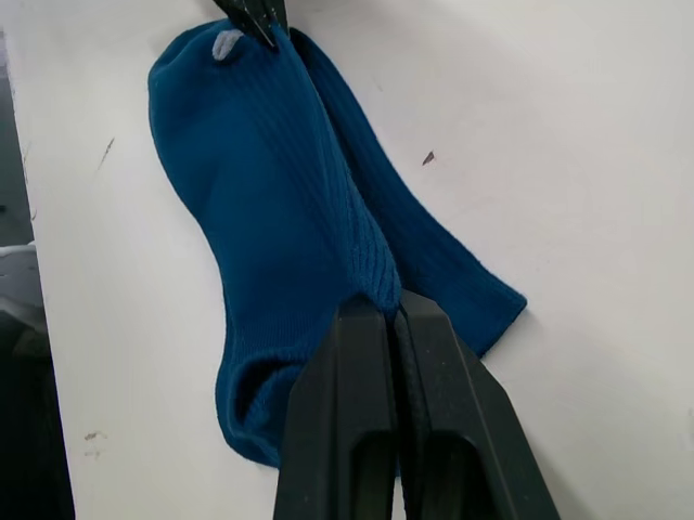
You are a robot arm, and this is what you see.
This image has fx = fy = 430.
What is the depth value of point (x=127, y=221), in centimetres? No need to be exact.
About 18 centimetres.

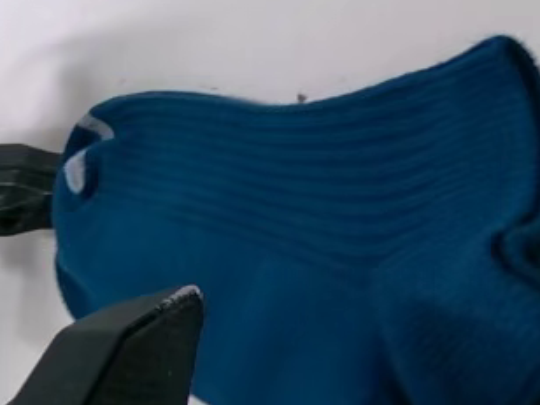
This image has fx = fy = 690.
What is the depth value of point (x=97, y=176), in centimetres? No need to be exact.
About 23 centimetres.

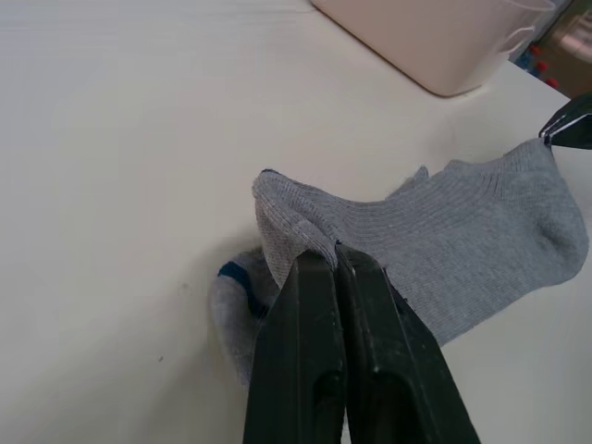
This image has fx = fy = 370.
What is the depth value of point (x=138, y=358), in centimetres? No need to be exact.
About 13 centimetres.

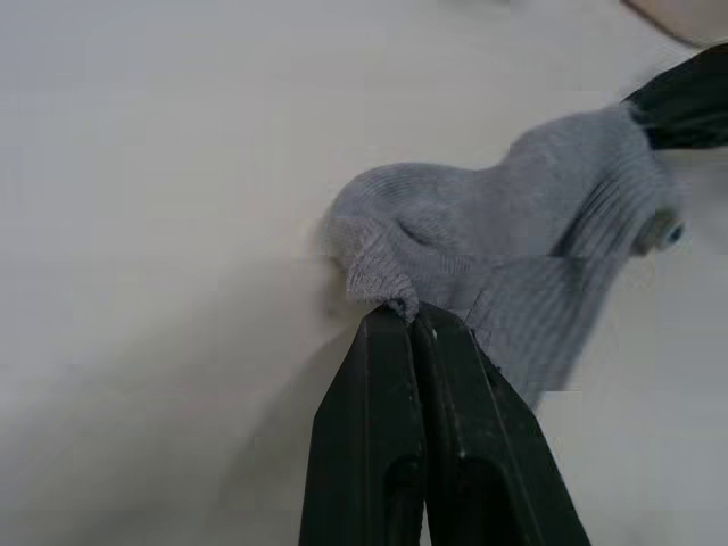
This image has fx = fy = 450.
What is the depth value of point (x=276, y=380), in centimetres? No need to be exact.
About 10 centimetres.

